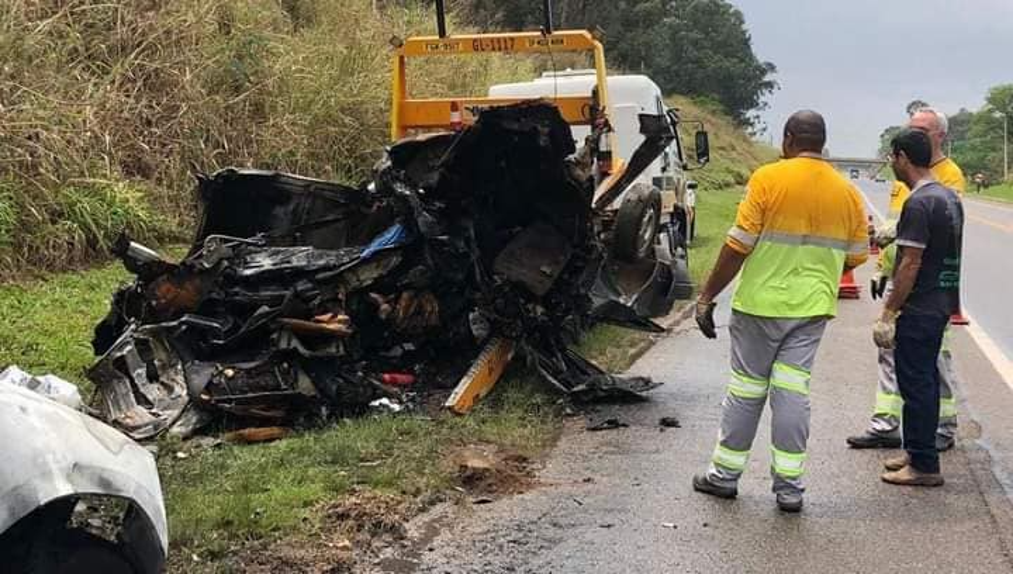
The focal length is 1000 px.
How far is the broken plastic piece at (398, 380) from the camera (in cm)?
670.7
